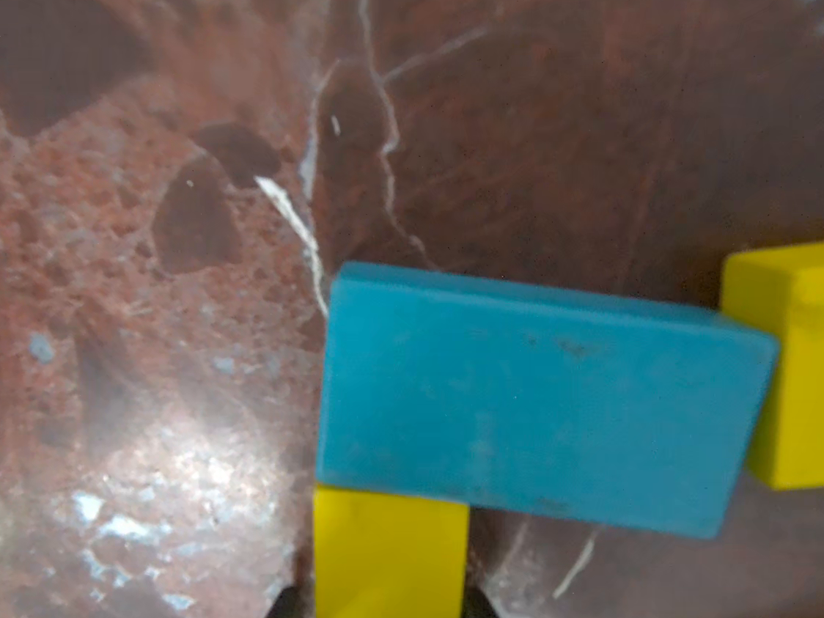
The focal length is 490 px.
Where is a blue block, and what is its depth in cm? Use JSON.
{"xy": [523, 398], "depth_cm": 6.9}
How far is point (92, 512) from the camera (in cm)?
9.6
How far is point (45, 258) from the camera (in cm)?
8.3
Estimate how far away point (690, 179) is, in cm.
7.4
